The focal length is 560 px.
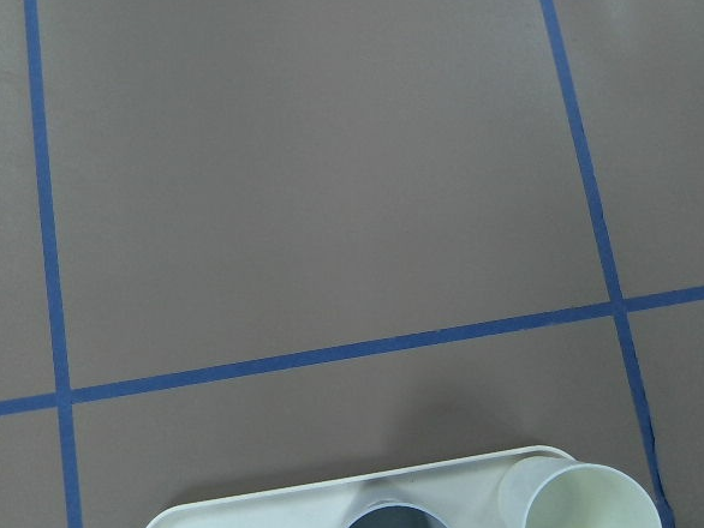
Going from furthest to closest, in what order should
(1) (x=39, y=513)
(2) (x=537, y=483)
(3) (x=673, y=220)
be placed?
(3) (x=673, y=220), (1) (x=39, y=513), (2) (x=537, y=483)

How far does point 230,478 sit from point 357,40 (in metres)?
0.338

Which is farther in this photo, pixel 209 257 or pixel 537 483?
pixel 209 257

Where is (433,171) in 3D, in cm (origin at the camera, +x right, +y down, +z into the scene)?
(6.1, -7.0, 42.1)

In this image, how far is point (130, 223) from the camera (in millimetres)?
410

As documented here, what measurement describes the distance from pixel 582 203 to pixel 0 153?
1.435 feet

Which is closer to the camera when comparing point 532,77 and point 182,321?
point 182,321

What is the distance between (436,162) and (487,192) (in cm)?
4.4

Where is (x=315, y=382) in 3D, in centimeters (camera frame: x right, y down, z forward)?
(-2.6, 8.4, 39.5)

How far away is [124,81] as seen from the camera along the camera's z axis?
0.428 meters

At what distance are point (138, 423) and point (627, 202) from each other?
0.390 m

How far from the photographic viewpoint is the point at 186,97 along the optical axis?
42.7cm

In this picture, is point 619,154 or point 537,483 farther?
point 619,154

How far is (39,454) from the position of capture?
0.383 metres

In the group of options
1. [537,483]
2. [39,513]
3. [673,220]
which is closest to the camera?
[537,483]

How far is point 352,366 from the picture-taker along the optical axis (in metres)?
0.397

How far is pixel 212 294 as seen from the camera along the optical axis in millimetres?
403

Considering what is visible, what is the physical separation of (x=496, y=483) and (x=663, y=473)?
4.64 inches

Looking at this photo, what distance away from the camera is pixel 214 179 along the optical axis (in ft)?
1.368

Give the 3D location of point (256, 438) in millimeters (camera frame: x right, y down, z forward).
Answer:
(-67, 122, 388)

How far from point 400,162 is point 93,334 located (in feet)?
0.843

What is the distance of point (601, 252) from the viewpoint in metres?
0.414

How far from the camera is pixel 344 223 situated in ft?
1.356
